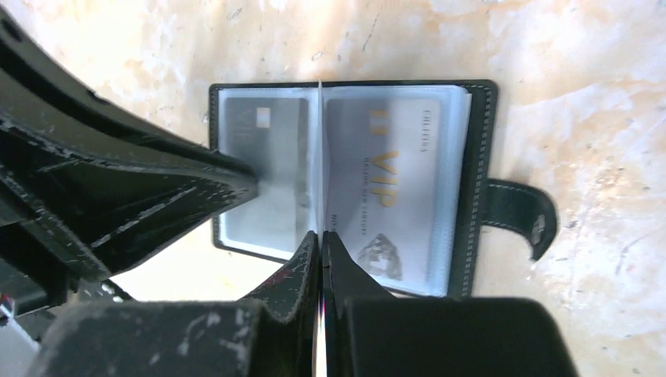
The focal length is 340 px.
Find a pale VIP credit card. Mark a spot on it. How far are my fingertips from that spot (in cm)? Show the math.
Where the fingertips would meet: at (324, 237), depth ≈ 14.9 cm
Pale VIP credit card: at (382, 135), depth ≈ 16.6 cm
Ahead = object depth - fingertip depth = 16.6 - 14.9 = 1.7 cm
Right of the fingertips ≈ 2.8 cm
Down from the fingertips ≈ -4.7 cm
Distance = √(ahead² + right² + down²) = √(1.7² + 2.8² + (-4.7)²) = 5.7 cm
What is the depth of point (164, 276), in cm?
25.6
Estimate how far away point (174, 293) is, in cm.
25.3
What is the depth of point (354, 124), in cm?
17.1
